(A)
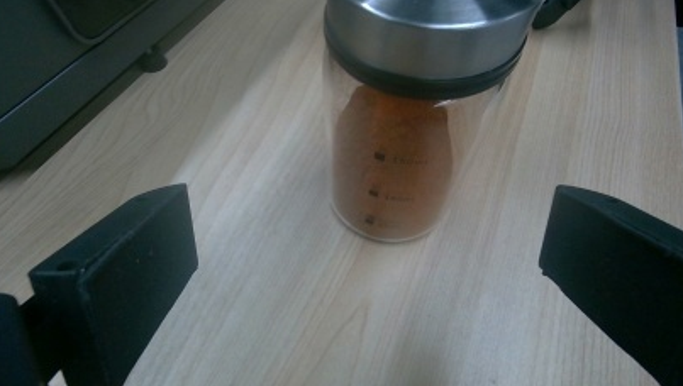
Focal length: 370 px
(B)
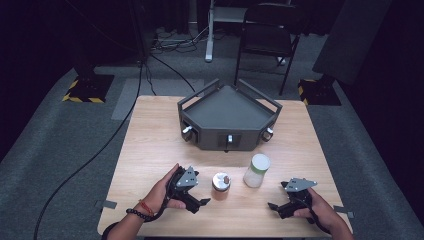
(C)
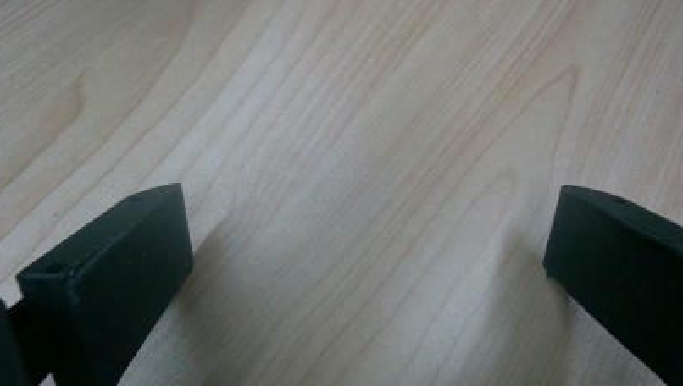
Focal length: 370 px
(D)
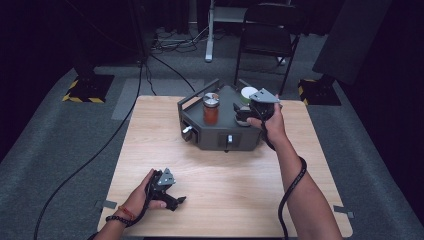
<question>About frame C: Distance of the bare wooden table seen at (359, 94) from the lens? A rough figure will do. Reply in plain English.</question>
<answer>Judging by eye, the bare wooden table seen at (359, 94) is 14 cm from the camera.</answer>
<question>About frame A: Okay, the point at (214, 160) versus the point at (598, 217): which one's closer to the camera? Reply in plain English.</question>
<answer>Weighing the point at (214, 160) against the point at (598, 217) for camera distance, the nearer is the point at (598, 217).</answer>
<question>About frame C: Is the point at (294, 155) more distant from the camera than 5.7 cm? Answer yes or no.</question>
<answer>Yes.</answer>
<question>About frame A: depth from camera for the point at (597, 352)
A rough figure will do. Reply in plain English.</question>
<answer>The photo places the point at (597, 352) at a depth of 22 cm.</answer>
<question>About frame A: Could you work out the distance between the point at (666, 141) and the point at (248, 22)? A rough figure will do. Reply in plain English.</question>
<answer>Measured in 3D, the distance from the point at (666, 141) to the point at (248, 22) is 39 cm.</answer>
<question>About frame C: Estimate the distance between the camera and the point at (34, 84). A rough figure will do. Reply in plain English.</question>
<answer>The distance between the lens and the point at (34, 84) is 14 cm.</answer>
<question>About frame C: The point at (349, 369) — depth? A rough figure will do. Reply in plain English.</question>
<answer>The distance between the lens and the point at (349, 369) is 11 cm.</answer>
